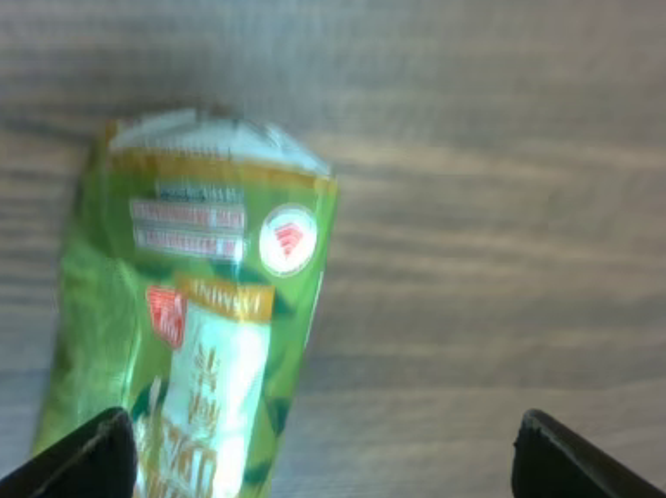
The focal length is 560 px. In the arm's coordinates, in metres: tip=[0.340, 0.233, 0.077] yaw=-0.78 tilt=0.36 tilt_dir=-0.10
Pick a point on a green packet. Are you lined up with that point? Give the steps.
Green packet: pixel (198, 234)
Going straight down, the gripper lands at: (280, 358)
Gap right in the image ≈ -0.015 m
Gap up in the image ≈ 0.028 m
Image right, in the arm's axes = (cos(yaw), sin(yaw)) = (cos(-0.78), sin(-0.78)) = (0.711, -0.703)
Image up, in the arm's axes = (-sin(yaw), cos(yaw)) = (0.703, 0.711)
Move = gap right * image right + gap up * image up = -0.015 * (0.711, -0.703) + 0.028 * (0.703, 0.711) = (0.009, 0.030) m
Goal = tip + move = (0.340, 0.233) + (0.009, 0.030) = (0.349, 0.263) m
Length of the move = sqrt(0.009^2 + 0.030^2) = 0.031 m
Lined up (within 0.02 m)? 0.031 >= 0.02, so no
